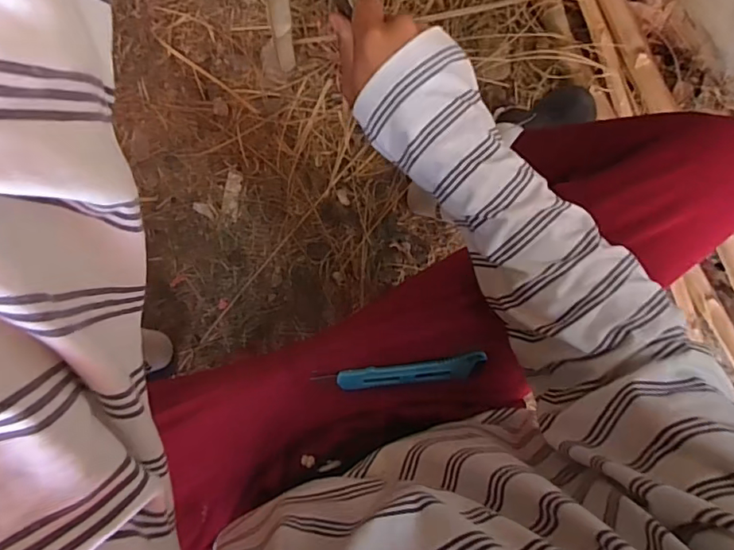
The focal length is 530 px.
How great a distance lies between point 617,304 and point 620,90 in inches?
22.65

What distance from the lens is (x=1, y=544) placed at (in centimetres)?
13.4

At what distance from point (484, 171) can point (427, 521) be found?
0.237m

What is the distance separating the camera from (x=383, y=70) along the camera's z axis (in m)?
0.374

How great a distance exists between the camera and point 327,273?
857 mm

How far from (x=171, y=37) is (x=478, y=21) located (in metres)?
0.469

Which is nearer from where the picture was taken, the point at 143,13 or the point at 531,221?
the point at 531,221

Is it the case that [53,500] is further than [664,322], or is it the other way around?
[664,322]

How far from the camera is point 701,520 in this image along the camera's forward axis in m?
0.273

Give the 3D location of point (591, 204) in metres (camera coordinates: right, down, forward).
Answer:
(0.199, -0.063, 0.474)

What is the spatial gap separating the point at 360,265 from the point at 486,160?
19.30 inches

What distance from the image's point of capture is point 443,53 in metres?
0.385

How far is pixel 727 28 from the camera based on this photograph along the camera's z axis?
31.34 inches

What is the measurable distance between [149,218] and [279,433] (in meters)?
0.481

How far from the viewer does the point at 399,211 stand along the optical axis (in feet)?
2.803

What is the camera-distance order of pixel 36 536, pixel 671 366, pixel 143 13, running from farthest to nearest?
pixel 143 13 > pixel 671 366 > pixel 36 536

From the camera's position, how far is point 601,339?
15.15 inches

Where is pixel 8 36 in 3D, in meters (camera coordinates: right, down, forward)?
(-0.077, -0.051, 0.110)

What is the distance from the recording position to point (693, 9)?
0.825 meters

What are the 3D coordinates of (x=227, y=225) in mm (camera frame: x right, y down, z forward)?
(-224, -79, 835)

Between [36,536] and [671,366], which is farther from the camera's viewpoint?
[671,366]

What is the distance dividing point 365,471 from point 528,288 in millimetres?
205

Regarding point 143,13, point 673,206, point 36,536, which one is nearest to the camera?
point 36,536
